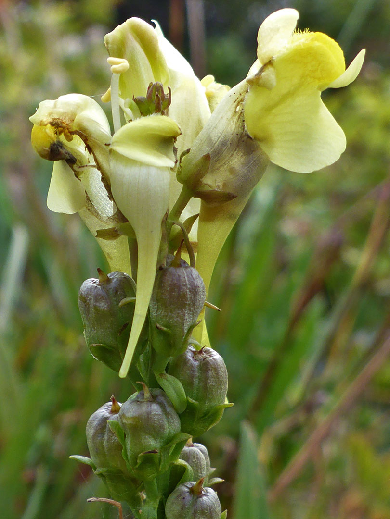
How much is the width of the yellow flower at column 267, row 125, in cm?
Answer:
1.2 cm
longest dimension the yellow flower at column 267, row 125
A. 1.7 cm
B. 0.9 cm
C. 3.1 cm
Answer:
C
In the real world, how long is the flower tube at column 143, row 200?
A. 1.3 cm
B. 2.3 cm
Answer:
B
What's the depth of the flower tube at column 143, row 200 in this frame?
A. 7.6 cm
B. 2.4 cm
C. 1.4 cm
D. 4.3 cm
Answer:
A
